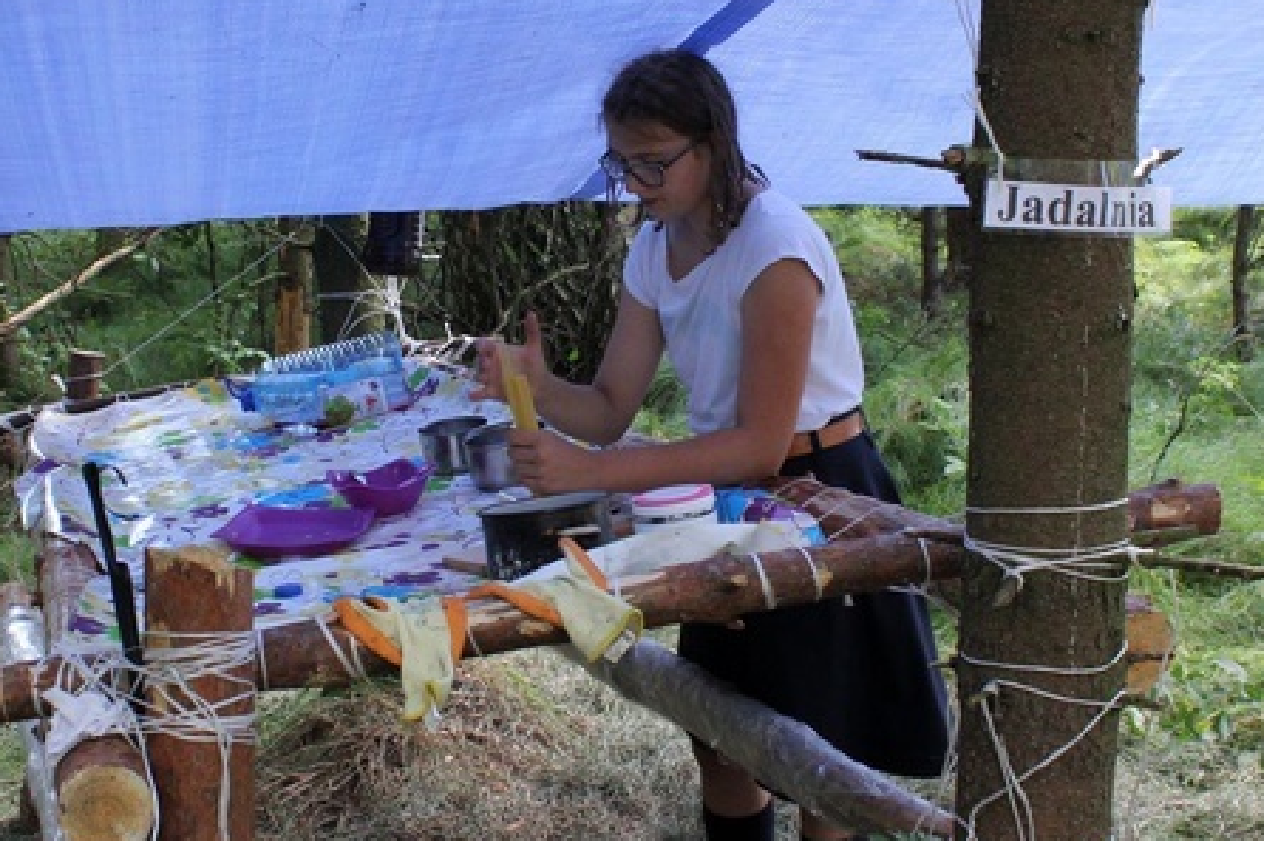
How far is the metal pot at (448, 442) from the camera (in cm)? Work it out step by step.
Endpoints: (423, 425), (483, 425)
True size ~ 12.7 cm
Size in pixels = 483 - 423 = 60 px
Focal length ~ 1440 px
Distance from the camera = focal length * true size / size in pixels = 1440 * 12.7 / 60 = 304.8 cm
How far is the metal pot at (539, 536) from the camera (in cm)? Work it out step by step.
Endpoints: (481, 533), (617, 509)
True size ~ 21.2 cm
Size in pixels = sqrt((617 - 481)**2 + (533 - 509)**2) = 138 px
Distance from the camera = focal length * true size / size in pixels = 1440 * 21.2 / 138 = 221.2 cm
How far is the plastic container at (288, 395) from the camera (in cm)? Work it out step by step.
Endpoints: (252, 399), (325, 399)
True size ~ 18.5 cm
Size in pixels = 325 - 252 = 73 px
Distance from the camera = focal length * true size / size in pixels = 1440 * 18.5 / 73 = 364.9 cm
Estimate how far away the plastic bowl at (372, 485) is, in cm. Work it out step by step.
Endpoints: (335, 490), (428, 471)
True size ~ 18.2 cm
Size in pixels = sqrt((428 - 335)**2 + (490 - 471)**2) = 95 px
Distance from the camera = focal length * true size / size in pixels = 1440 * 18.2 / 95 = 275.9 cm
